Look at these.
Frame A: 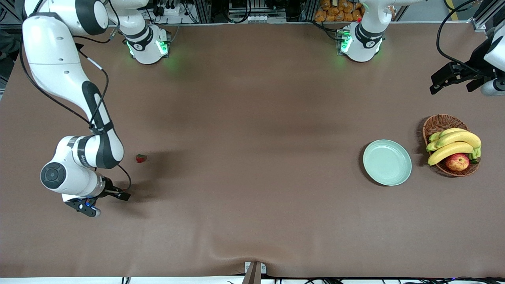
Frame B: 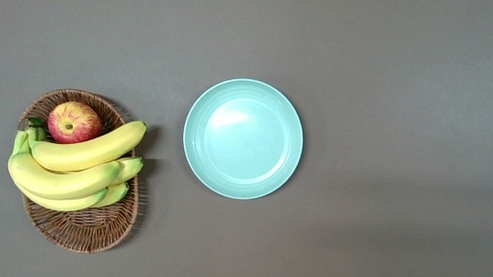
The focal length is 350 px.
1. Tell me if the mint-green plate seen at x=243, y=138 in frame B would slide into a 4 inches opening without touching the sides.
no
